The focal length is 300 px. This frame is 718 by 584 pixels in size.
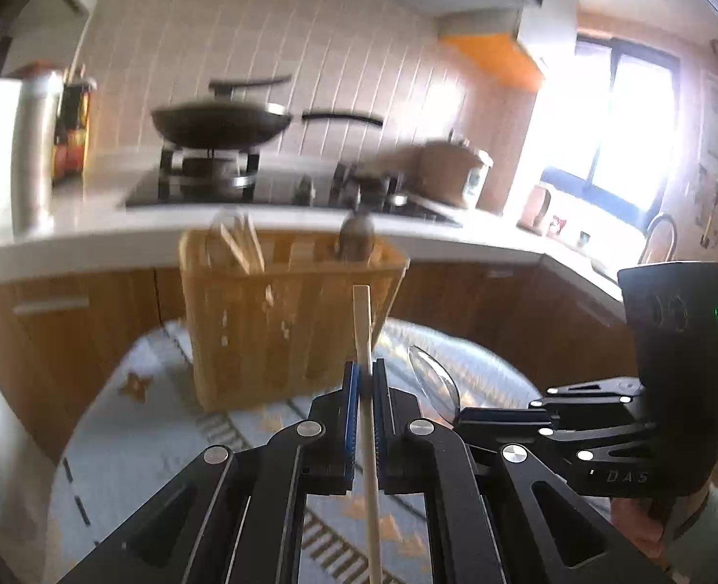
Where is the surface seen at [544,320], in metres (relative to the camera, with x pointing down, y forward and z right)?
(0.096, 0.876, 0.633)

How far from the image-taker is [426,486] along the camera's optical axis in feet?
0.213

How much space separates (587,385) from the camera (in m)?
0.148

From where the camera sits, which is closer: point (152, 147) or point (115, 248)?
point (115, 248)

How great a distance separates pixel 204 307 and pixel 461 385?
1.010 feet

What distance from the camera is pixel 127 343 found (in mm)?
330

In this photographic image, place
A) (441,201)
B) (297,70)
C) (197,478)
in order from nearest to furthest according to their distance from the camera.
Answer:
(197,478)
(297,70)
(441,201)

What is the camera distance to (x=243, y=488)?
64 millimetres

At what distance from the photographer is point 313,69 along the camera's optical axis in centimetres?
74.9

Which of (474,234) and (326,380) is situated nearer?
(326,380)

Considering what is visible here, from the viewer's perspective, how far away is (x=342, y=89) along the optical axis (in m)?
0.834

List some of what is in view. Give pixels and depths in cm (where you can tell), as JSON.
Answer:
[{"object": "spoon bowl", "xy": [432, 376]}, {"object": "desk", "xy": [100, 238]}, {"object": "yellow slatted utensil basket", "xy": [270, 335], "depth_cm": 22.3}, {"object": "pale chopstick", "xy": [365, 325], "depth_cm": 13.0}, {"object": "patterned blue cloth", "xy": [139, 412], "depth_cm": 20.2}]

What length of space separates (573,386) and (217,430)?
28.1 centimetres

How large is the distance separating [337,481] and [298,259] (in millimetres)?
235

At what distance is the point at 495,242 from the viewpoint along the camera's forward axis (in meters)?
0.678

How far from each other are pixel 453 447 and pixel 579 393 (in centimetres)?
13.7

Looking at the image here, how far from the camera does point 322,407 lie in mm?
92

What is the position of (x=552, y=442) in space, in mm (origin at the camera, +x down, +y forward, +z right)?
(66, 99, 85)
